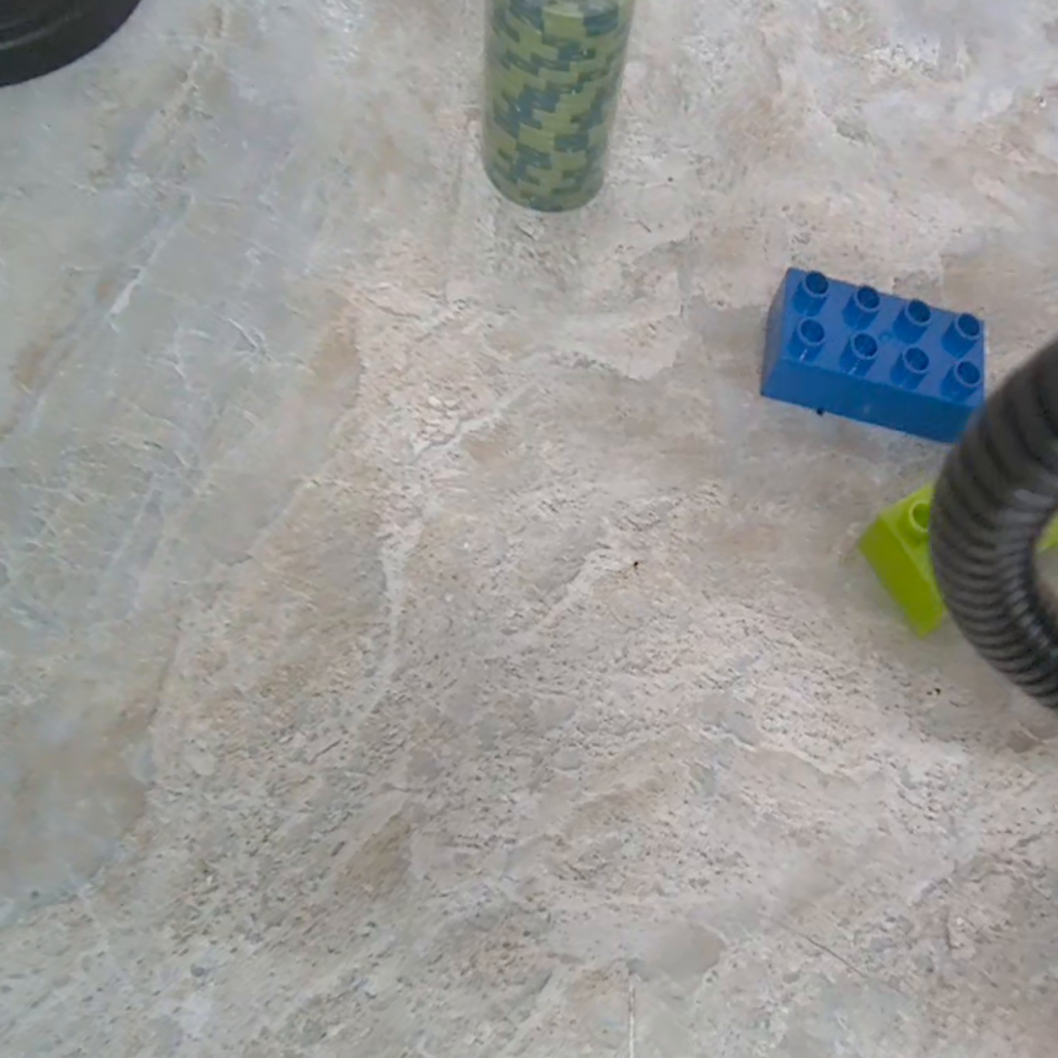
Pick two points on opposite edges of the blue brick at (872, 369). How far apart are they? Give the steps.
Actual span ≈ 3.6 cm
Edges: (858, 422), (893, 295)
Apparent span = √((893 − 858)² + (422 − 295)²) = 132 px
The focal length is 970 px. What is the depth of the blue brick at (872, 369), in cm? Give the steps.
Distance from the camera = focal length × actual span ÷ apparent span = 970 × 3.6 ÷ 132 = 26.5 cm
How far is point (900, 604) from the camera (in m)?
0.270
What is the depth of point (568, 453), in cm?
26.8
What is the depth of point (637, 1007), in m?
0.220
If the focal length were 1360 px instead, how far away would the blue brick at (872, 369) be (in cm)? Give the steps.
Distance from the camera = focal length × actual span ÷ apparent span = 1360 × 3.6 ÷ 132 = 37.1 cm
